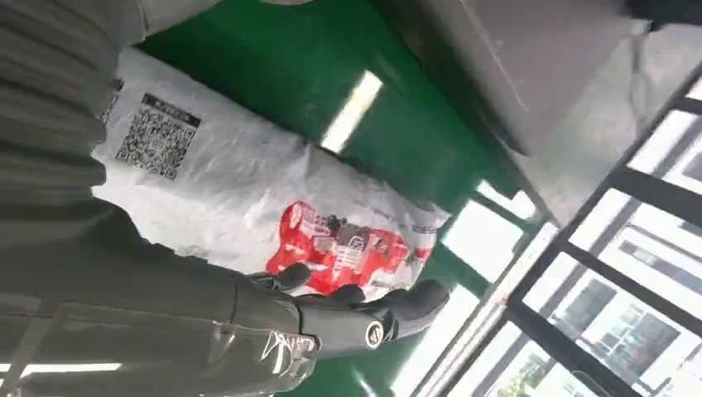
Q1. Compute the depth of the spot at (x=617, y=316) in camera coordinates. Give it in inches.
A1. Approx. 85.9 inches

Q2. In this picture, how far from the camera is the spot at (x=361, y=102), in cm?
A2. Approx. 30.8 centimetres

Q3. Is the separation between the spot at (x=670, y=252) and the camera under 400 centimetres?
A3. Yes

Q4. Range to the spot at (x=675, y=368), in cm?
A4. Approx. 197.8 centimetres

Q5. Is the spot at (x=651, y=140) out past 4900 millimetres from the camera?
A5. No

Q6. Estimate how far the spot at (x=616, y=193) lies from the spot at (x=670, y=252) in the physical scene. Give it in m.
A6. Approx. 0.460 metres

